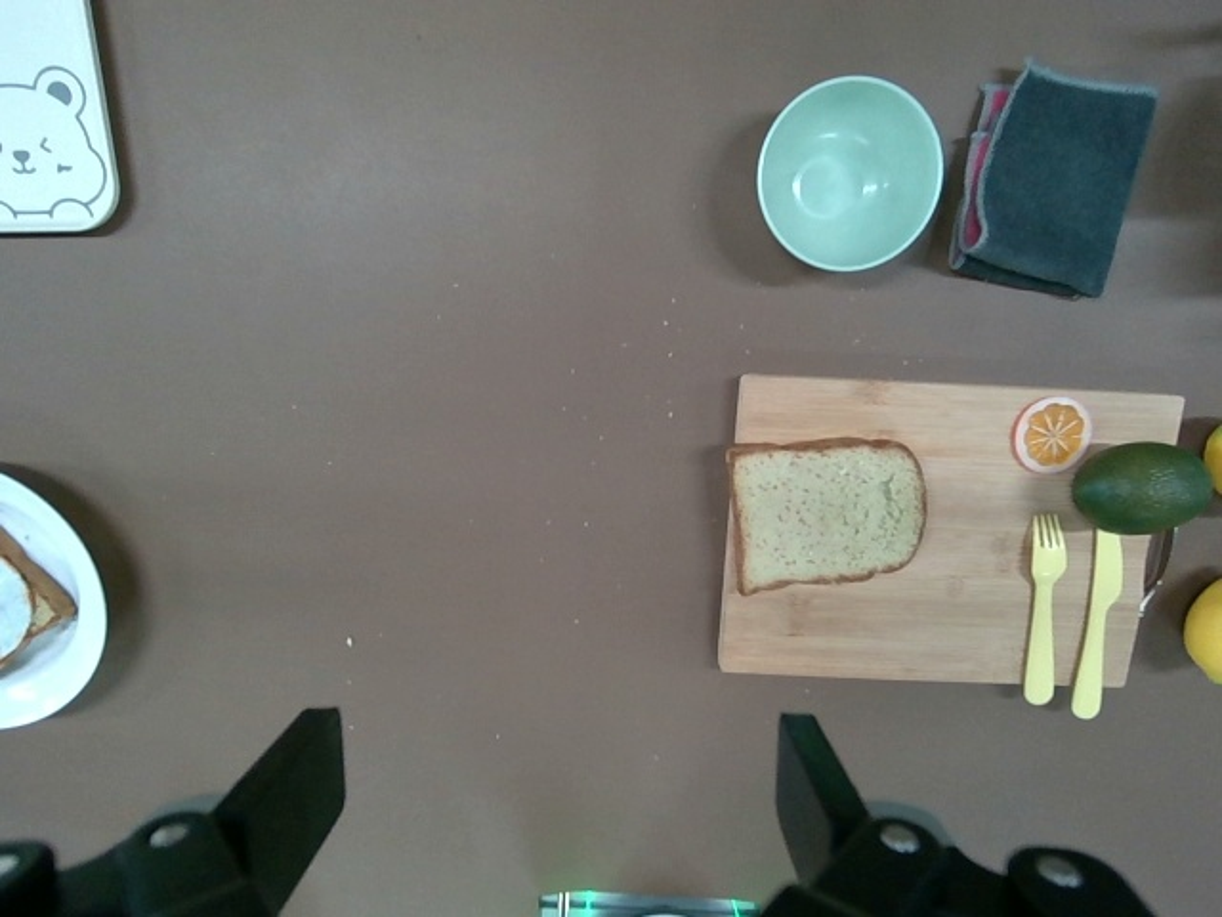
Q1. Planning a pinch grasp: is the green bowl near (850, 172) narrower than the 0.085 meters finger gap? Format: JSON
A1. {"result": false}

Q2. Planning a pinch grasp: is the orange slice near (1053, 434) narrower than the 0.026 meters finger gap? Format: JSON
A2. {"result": false}

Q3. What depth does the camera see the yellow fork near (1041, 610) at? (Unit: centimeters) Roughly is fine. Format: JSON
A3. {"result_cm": 57}

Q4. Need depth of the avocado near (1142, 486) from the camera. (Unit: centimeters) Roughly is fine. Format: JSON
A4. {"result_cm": 50}

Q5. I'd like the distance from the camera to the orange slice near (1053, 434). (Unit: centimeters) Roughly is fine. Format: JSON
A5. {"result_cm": 54}

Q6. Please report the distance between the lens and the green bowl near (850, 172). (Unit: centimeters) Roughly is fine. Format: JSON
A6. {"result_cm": 51}

